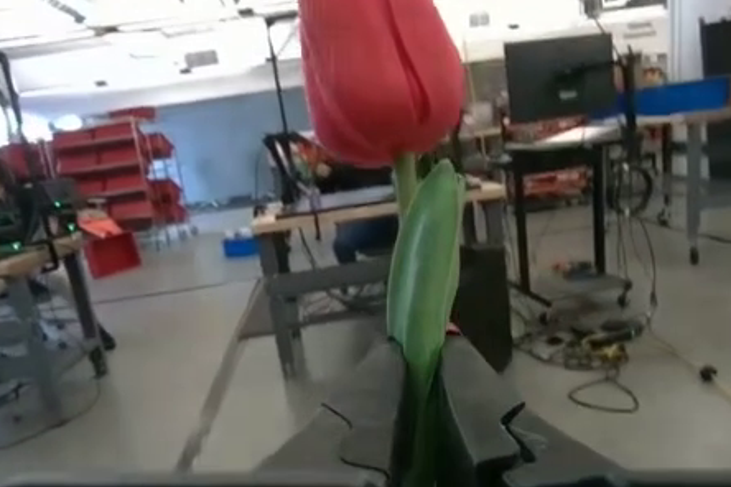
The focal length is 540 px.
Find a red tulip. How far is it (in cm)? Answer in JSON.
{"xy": [381, 58], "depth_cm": 9.3}
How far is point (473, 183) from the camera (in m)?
2.734
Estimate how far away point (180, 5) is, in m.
5.393
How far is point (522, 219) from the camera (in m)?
3.220
